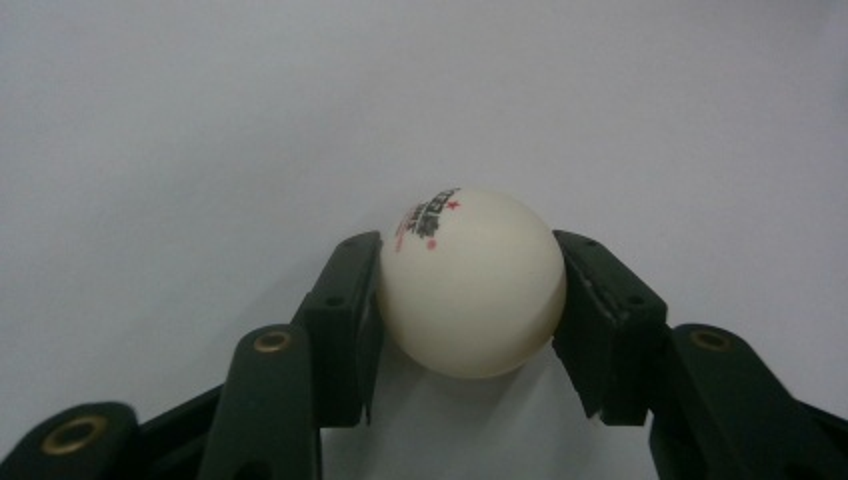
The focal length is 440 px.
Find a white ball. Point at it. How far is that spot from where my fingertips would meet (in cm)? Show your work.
Where the fingertips would meet: pixel (461, 269), depth ≈ 11.4 cm
White ball: pixel (473, 267), depth ≈ 6.6 cm
Forward = object depth − fingertip depth = 6.6 − 11.4 = -4.8 cm
Right of the fingertips ≈ -0.2 cm
Down from the fingertips ≈ -0.3 cm
Total distance = √(forward² + right² + down²) = √((-4.8)² + (-0.2)² + (-0.3)²) = 4.8 cm
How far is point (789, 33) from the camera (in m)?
0.197
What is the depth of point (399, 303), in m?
0.071
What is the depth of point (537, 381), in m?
0.107
